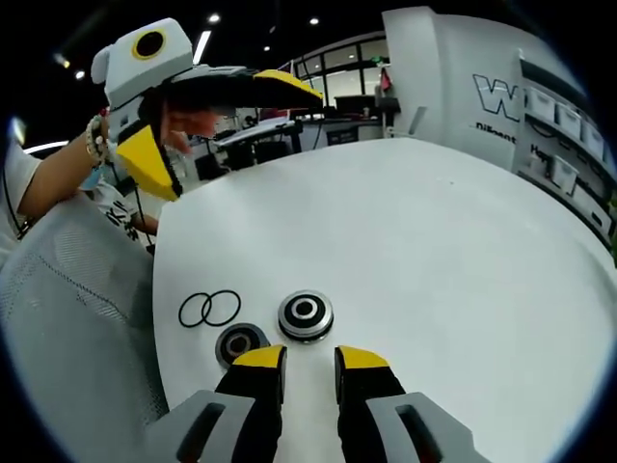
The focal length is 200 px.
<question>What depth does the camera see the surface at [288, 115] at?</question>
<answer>57.8 cm</answer>
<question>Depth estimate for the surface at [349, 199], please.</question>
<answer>33.6 cm</answer>
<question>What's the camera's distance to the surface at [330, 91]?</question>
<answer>311.2 cm</answer>
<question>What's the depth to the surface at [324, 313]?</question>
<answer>14.7 cm</answer>
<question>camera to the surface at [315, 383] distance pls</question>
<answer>12.0 cm</answer>
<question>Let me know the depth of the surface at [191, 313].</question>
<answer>17.5 cm</answer>
